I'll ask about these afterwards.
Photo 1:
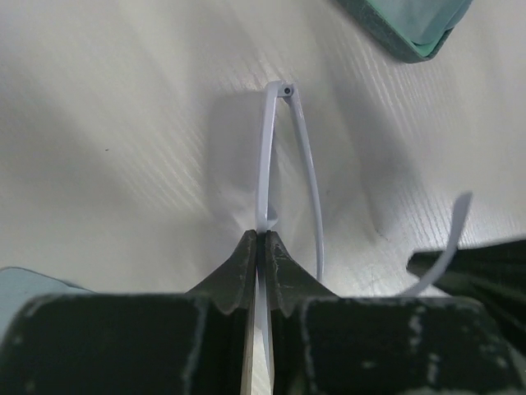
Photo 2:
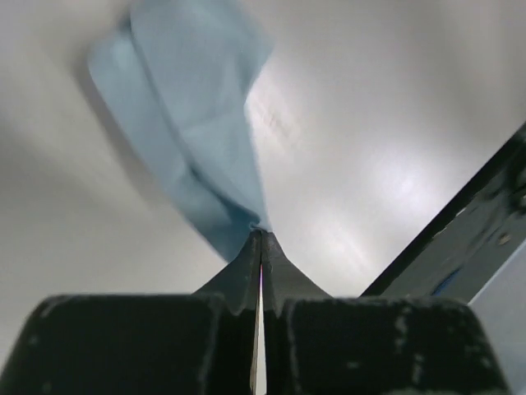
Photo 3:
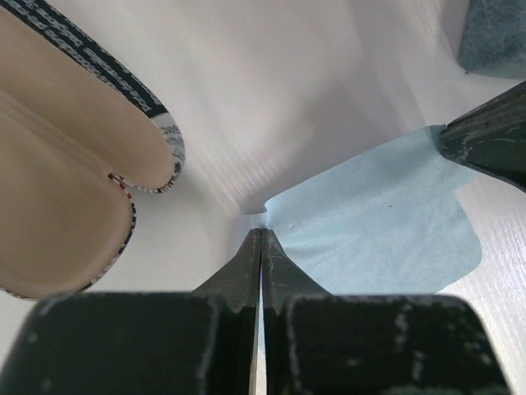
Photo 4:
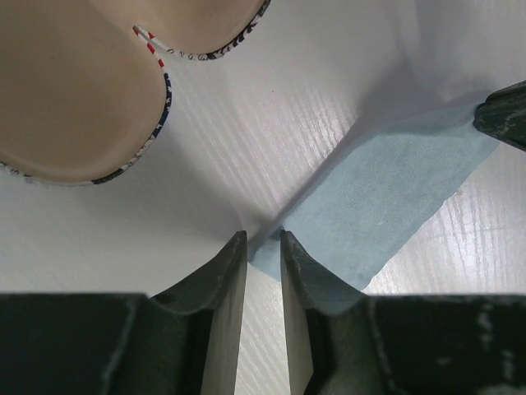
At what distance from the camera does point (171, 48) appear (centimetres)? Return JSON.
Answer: {"estimate_cm": 10.7}
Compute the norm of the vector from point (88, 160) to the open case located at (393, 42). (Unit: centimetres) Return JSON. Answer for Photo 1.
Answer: {"estimate_cm": 16.4}
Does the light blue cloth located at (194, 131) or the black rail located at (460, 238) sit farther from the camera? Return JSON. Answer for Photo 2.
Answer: {"estimate": "black rail"}
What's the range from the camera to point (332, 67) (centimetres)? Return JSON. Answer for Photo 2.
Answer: {"estimate_cm": 18.7}
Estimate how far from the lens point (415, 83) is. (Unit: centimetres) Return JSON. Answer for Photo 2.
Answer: {"estimate_cm": 22.0}
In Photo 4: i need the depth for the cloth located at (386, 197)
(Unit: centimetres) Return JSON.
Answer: {"estimate_cm": 16.0}
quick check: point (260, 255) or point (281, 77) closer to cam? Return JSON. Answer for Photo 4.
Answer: {"estimate": "point (281, 77)"}
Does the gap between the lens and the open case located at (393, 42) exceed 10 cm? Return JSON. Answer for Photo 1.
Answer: {"estimate": true}
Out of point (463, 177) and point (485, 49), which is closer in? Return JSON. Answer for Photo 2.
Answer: {"estimate": "point (485, 49)"}
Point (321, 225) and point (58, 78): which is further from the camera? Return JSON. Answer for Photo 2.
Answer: {"estimate": "point (321, 225)"}
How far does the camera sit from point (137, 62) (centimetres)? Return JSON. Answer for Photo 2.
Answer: {"estimate_cm": 13.7}
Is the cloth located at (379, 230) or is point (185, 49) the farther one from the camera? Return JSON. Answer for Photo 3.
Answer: {"estimate": "cloth located at (379, 230)"}
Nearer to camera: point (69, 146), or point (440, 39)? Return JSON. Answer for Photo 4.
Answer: {"estimate": "point (69, 146)"}
